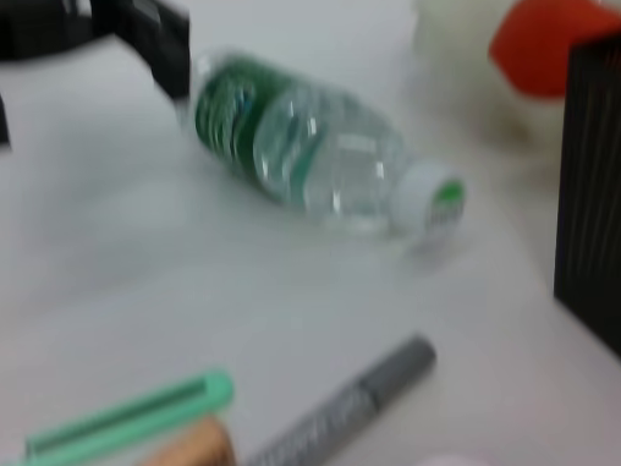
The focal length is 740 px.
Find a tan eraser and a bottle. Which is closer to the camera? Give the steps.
Tan eraser: at (201, 449), depth ≈ 24.8 cm
Bottle: at (302, 137), depth ≈ 35.3 cm
Depths: 24.8 < 35.3
Answer: tan eraser
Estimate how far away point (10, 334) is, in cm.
34.6
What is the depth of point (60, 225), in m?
0.414
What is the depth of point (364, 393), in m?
0.266
